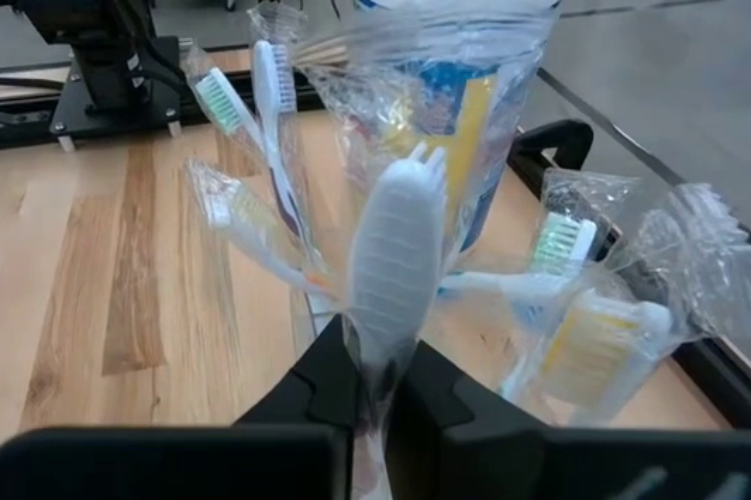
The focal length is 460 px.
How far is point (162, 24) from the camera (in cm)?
291.3
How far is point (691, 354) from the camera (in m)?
0.282
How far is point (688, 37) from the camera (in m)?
2.737
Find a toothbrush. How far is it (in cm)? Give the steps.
Pixel: (396, 245)
Endpoints: (348, 268), (439, 274)
Span in the image = √((439 − 348)² + (274 − 268)²) = 91 px
True span ≈ 1.6 cm
Distance from the camera = focal length × true span / span in the image = 460 × 1.6 / 91 = 8.1 cm
